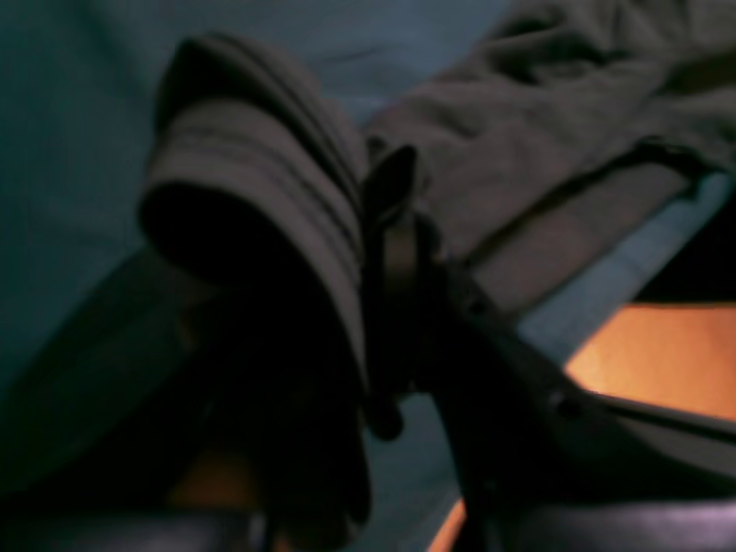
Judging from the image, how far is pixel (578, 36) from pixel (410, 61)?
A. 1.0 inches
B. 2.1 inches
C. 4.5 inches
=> C
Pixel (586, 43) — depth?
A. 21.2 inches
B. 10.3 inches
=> B
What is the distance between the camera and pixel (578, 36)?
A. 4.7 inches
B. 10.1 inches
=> B
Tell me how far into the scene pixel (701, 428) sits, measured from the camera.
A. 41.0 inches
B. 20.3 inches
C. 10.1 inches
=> C
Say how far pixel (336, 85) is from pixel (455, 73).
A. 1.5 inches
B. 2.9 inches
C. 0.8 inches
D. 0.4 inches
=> B
